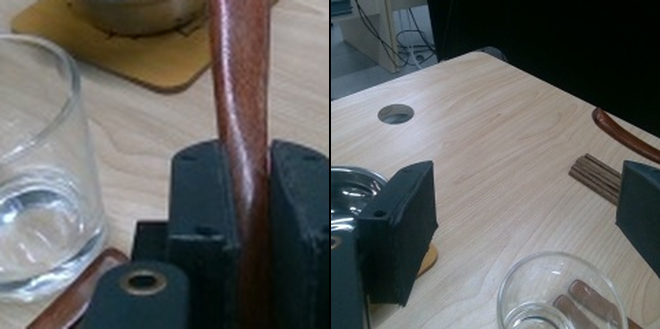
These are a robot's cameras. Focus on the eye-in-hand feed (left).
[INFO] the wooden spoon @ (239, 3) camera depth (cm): 10.8
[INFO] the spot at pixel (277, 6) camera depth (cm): 37.1
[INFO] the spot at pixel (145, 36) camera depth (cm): 35.5
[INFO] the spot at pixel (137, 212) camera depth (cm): 26.8
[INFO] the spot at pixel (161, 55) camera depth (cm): 34.0
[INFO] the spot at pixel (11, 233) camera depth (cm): 20.9
